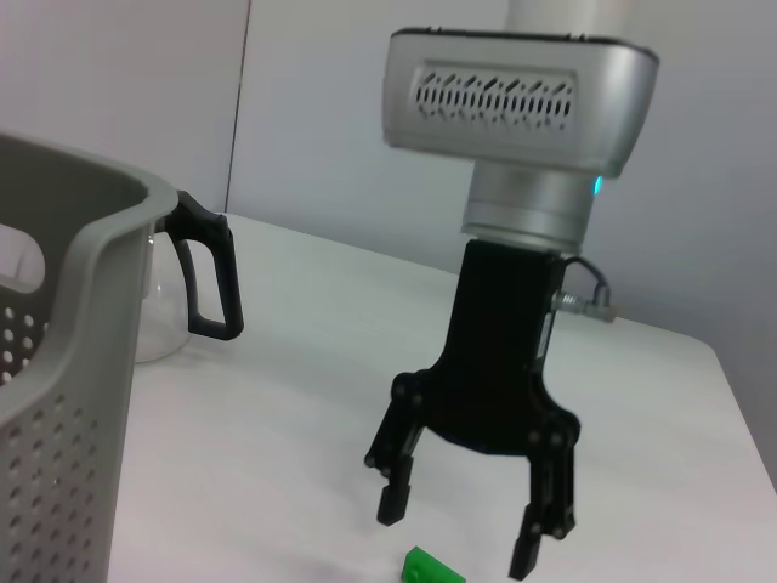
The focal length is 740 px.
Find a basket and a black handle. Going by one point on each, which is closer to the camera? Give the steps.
Basket: at (90, 209), depth ≈ 28.6 cm
Black handle: at (190, 224), depth ≈ 51.0 cm
Compare the depths: 28.6 < 51.0
Closer: basket
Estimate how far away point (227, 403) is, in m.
0.505
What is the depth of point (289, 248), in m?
0.826
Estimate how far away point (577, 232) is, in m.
0.308
